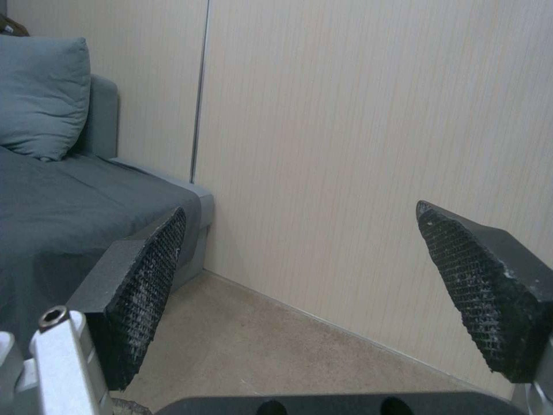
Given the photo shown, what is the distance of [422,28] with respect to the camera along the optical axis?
2.898 feet

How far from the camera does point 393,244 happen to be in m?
0.984

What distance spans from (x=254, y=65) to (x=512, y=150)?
2.863 ft

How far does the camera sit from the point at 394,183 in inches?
37.82

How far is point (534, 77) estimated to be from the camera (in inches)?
31.74

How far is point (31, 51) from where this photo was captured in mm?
1120

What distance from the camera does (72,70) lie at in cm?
112.1

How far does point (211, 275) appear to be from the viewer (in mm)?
1221

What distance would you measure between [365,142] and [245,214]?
0.508m

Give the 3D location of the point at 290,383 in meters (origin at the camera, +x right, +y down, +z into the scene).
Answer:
(0.037, 0.373, 0.802)

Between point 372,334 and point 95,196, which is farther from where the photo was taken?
point 372,334

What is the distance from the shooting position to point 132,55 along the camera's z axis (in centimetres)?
125.0

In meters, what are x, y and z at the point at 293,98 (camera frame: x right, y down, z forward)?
(0.059, -0.307, 1.042)

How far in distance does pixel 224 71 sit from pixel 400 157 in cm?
70.8

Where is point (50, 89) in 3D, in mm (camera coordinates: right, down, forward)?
(-886, -351, 1092)

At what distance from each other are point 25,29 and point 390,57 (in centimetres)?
179.3

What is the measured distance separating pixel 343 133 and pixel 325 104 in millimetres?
100

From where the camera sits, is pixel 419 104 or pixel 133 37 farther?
pixel 133 37

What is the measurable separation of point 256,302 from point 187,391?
43.5 centimetres

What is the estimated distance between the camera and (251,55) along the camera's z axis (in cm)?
107.7
